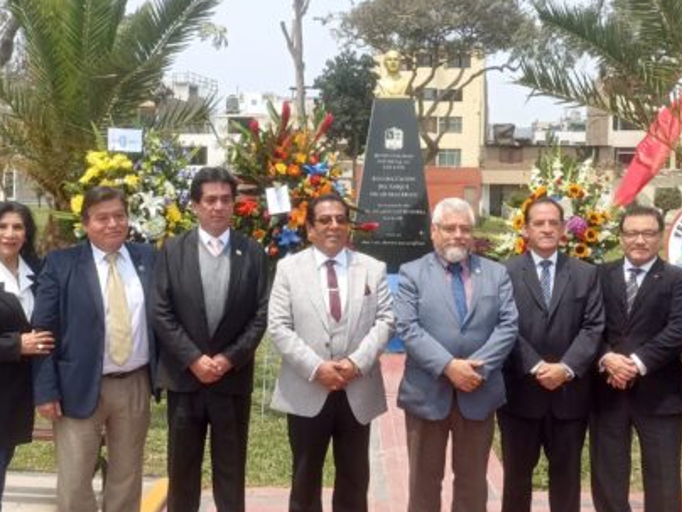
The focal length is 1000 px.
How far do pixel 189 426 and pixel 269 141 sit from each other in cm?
387

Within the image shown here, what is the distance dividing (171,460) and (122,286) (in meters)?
0.84

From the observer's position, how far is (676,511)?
473cm

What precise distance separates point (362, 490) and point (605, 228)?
4012 mm

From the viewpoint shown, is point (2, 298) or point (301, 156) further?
point (301, 156)

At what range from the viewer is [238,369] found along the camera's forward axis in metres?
4.62

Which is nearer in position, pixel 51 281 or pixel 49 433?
pixel 51 281

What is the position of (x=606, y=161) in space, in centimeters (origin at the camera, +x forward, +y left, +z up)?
(4920, -1324, 471)

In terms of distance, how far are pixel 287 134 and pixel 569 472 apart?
4.21 m

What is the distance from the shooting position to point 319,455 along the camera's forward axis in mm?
4610

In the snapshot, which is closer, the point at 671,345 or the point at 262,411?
the point at 671,345

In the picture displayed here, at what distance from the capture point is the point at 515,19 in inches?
1334

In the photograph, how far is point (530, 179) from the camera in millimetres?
8121

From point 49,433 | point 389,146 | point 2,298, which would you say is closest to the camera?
point 2,298

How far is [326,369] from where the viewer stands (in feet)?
14.4

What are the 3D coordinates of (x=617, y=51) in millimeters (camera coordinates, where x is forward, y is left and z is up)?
(7855, -2205, 1631)

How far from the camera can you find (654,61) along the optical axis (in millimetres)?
7669

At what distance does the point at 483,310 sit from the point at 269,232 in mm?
3660

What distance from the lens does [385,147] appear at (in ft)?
38.4

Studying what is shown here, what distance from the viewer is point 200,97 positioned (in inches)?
384

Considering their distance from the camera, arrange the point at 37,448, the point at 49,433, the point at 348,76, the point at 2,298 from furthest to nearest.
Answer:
the point at 348,76 → the point at 37,448 → the point at 49,433 → the point at 2,298

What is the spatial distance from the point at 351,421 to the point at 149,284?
1.14 m

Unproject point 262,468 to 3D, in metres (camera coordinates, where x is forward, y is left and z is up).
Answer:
(6.57, 0.51, -1.38)
